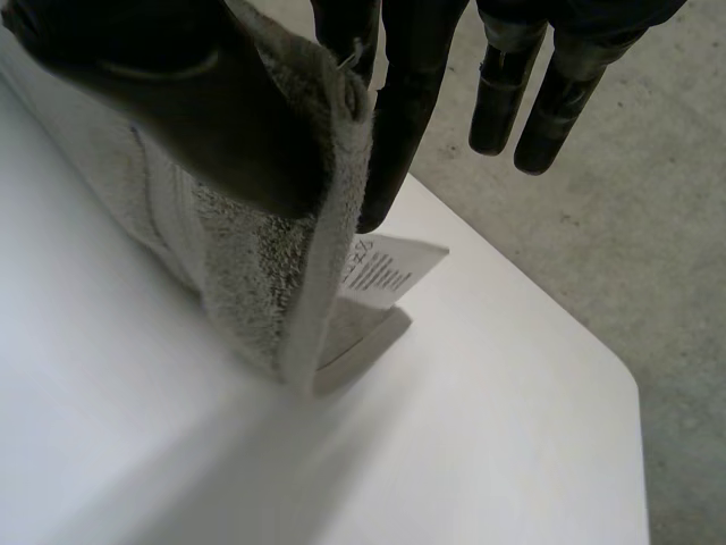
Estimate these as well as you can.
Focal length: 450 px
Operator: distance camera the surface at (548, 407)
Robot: 48.2 centimetres
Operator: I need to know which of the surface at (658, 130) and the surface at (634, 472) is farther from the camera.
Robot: The surface at (658, 130)
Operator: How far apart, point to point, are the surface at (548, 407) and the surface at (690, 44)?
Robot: 46.9 centimetres
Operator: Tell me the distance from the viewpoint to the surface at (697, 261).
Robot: 60.0 centimetres
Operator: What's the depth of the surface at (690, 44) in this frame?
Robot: 53.9 centimetres
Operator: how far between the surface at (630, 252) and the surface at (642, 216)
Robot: 5.4 centimetres
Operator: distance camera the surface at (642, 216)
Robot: 61.5 centimetres
